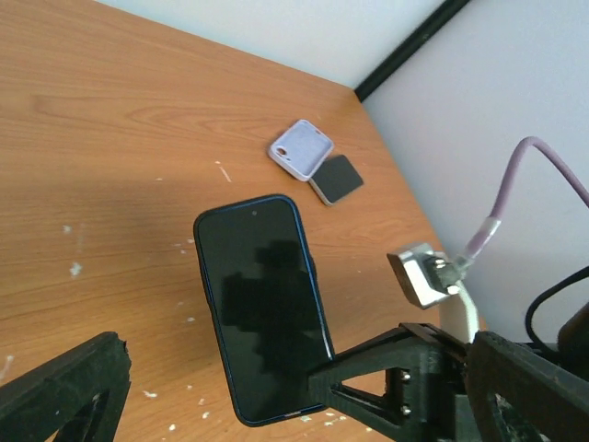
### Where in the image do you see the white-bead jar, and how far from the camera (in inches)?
not in frame

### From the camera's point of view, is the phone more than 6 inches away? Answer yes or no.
yes

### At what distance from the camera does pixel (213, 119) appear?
about 20.1 inches

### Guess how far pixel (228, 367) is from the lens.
about 9.6 inches

